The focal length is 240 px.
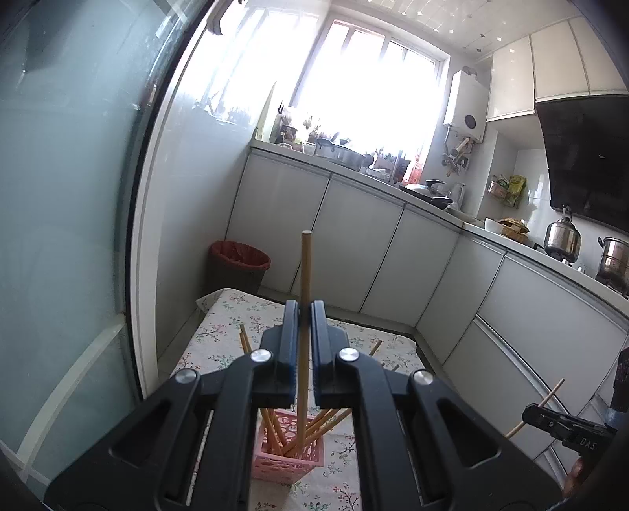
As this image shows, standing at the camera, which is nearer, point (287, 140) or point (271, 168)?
point (271, 168)

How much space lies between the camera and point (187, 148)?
1.631ft

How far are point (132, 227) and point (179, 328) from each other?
28.67 inches

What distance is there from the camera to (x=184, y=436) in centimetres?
4.2

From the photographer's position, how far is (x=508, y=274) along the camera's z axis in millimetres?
752

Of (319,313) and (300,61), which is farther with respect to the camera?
(300,61)

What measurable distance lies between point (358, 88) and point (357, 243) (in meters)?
1.270

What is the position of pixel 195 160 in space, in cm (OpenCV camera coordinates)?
(-28.7, -23.2, 56.8)

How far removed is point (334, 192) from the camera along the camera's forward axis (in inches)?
43.61

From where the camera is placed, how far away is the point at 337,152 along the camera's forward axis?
1089 mm

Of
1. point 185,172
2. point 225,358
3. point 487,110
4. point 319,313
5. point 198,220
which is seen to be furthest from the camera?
point 487,110

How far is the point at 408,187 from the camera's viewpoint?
51.47 inches

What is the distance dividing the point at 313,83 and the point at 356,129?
49.8cm

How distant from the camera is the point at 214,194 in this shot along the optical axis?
0.814 meters

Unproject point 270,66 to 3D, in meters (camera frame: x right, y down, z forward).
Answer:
(-0.139, -0.760, 0.801)

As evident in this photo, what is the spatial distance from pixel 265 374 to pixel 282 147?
1.091m

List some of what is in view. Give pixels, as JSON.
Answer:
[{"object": "upright wooden chopstick", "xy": [305, 283]}]

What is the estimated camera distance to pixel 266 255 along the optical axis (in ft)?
3.537
